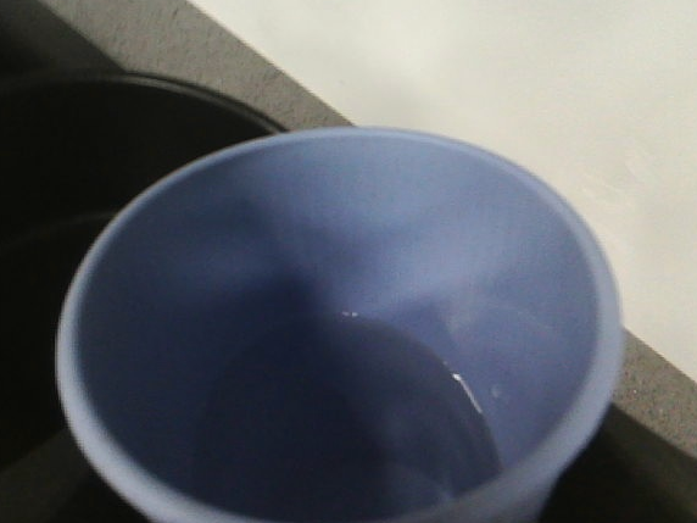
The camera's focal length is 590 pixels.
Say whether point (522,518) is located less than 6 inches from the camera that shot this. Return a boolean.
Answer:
True
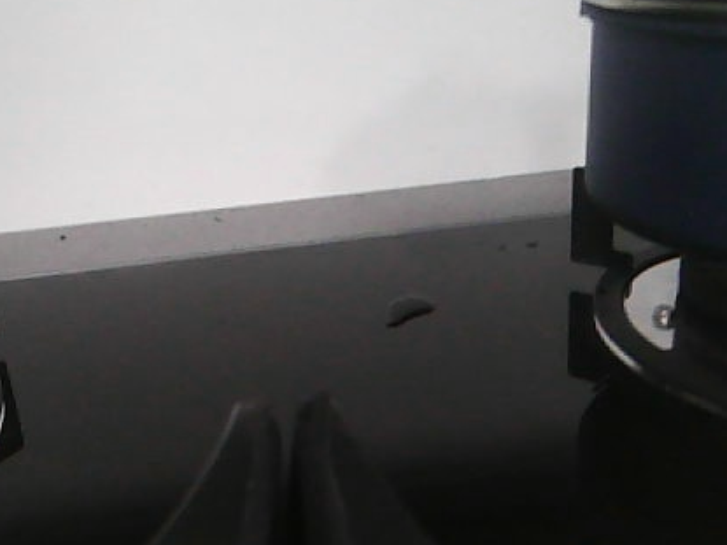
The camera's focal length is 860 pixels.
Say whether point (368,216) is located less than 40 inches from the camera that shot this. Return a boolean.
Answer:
True
